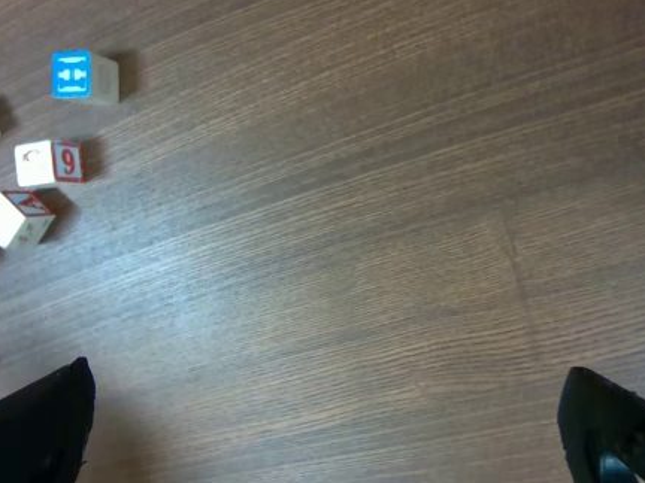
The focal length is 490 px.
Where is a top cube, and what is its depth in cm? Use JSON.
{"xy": [84, 70], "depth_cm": 31.8}
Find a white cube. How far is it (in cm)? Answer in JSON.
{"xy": [18, 216], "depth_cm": 33.3}
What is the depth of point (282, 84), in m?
0.316
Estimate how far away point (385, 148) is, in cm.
30.2
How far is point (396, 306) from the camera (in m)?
0.304
